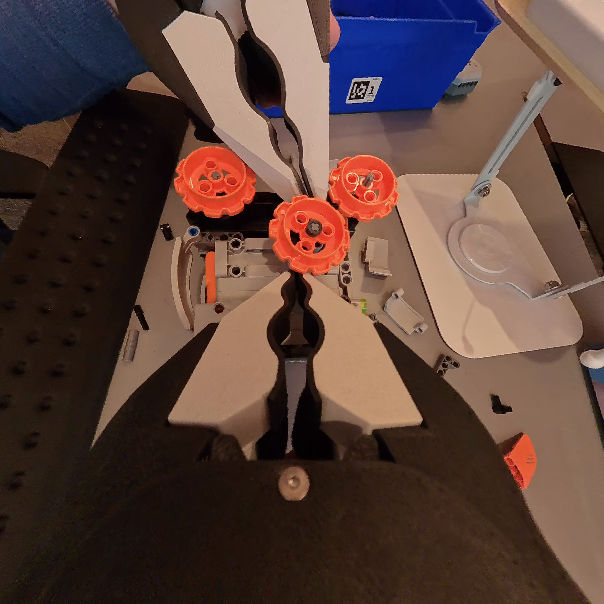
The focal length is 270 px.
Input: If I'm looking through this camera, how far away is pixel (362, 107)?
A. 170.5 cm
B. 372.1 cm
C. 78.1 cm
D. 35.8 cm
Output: D. 35.8 cm
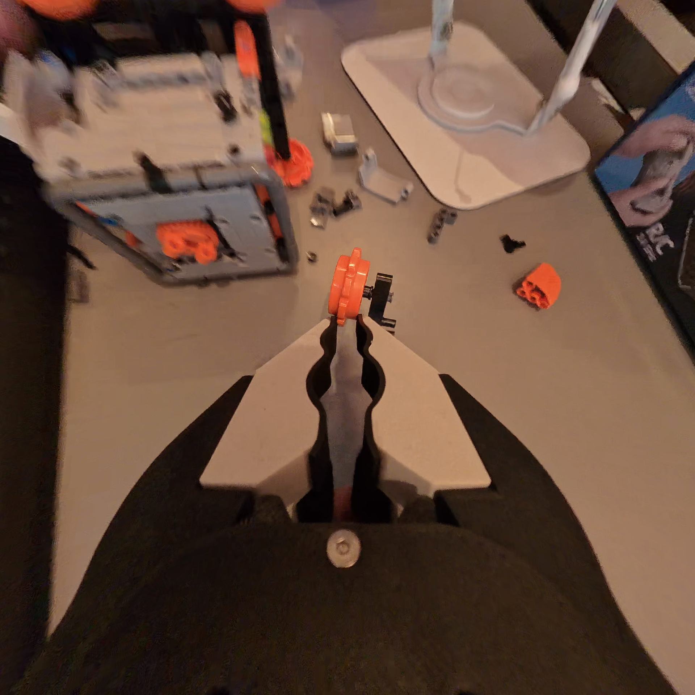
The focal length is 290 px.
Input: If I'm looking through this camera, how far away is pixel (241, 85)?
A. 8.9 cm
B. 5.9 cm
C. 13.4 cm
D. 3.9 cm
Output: C. 13.4 cm
